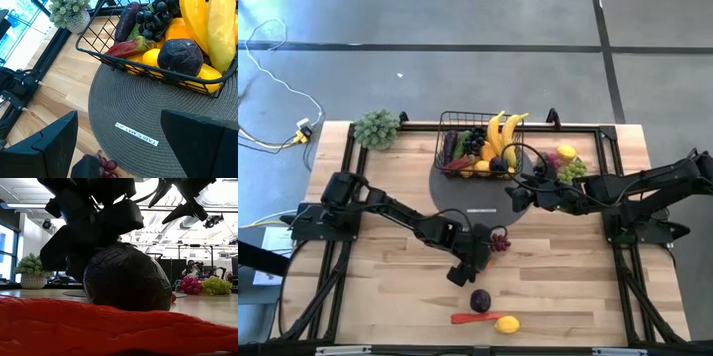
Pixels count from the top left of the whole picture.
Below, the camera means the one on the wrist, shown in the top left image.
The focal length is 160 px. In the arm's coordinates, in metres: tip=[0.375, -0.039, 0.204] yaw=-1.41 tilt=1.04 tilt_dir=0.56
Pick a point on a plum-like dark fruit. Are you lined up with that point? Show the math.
Plum-like dark fruit: at (180, 56)
Where the gripper would land if lowered straight down: (184, 158)
Error right in the picture ≈ 0.044 m, after correcting for the viewing angle (in raw pixels, the point is left of the landing spot)
Error up in the picture ≈ 0.110 m
Picture right, in the arm's axes = (cos(yaw), sin(yaw)) = (cos(-1.41), sin(-1.41)) = (0.160, -0.987)
Picture up, in the arm's axes = (-sin(yaw), cos(yaw)) = (0.987, 0.160)
Move = error right × picture right + error up × picture up = 0.044 × (0.160, -0.987) + 0.110 × (0.987, 0.160) = (0.116, -0.026) m
Target = tip + move = (0.375, -0.039) + (0.116, -0.026) = (0.491, -0.065) m
Distance to move = √(0.116² + (-0.026)²) = 0.119 m
Lined up (within 0.02 m)? 0.119 ≥ 0.02, so no
